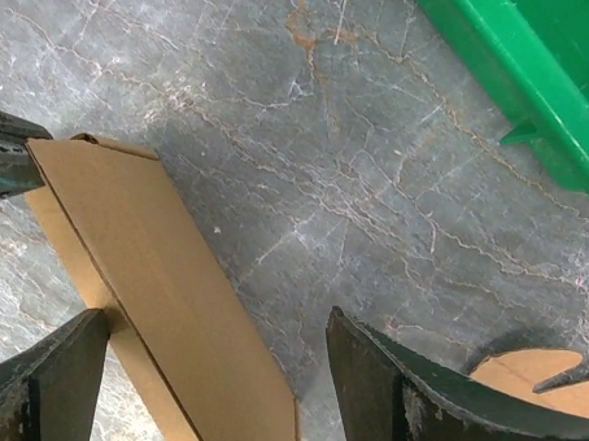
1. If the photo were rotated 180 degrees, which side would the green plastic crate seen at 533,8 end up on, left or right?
left
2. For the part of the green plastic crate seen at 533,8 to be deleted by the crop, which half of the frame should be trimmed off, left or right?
right
